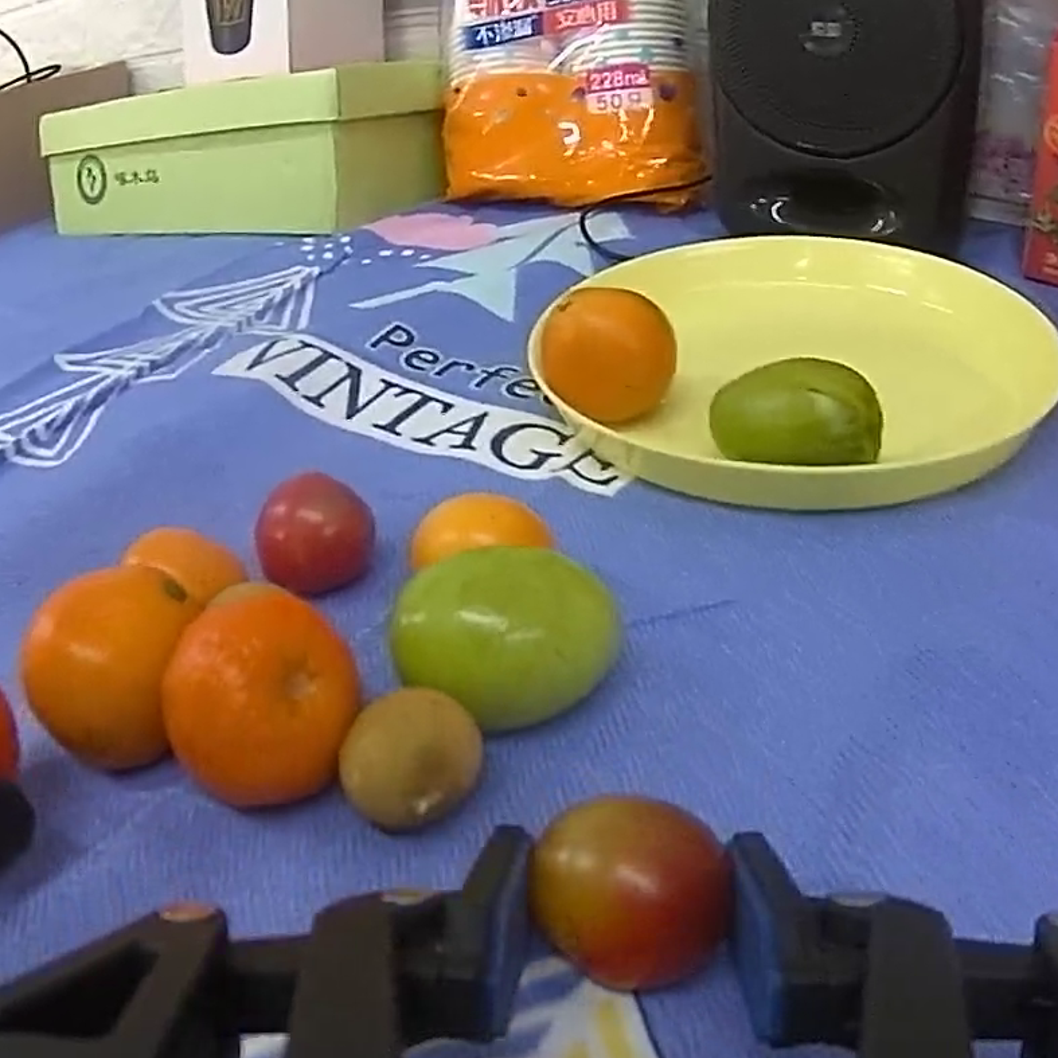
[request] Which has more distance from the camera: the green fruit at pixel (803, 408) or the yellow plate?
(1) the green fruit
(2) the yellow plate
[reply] (2)
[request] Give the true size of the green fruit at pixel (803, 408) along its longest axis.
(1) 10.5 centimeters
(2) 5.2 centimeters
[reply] (2)
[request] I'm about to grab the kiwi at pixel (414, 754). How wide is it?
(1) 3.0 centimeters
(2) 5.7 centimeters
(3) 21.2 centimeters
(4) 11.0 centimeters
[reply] (1)
